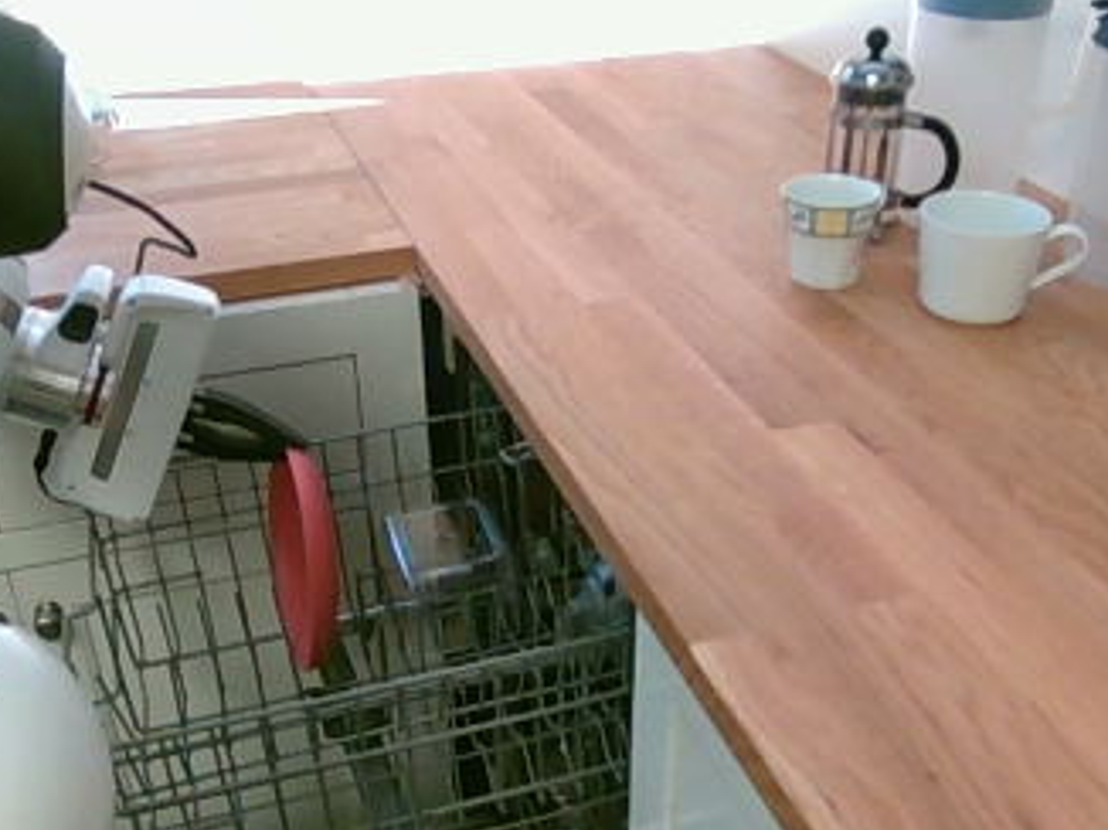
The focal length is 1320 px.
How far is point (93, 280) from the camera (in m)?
0.980
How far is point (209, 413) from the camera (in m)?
1.051
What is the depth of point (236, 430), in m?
1.062
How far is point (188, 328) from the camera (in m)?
1.007
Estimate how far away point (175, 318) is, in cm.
100.1
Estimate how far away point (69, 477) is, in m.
1.047
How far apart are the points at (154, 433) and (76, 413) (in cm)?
6.0
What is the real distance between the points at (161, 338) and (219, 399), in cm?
7.3
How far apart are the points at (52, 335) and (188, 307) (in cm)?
10.0
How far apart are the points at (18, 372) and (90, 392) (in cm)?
5.9
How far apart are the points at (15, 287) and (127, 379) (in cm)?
12.9
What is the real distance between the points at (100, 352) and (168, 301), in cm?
6.4
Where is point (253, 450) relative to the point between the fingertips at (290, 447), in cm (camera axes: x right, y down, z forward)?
-2.7, 0.4, -1.7
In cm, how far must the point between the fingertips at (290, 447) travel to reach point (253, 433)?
3.6
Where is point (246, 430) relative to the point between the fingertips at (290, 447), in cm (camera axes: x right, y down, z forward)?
-3.0, -1.2, -2.6
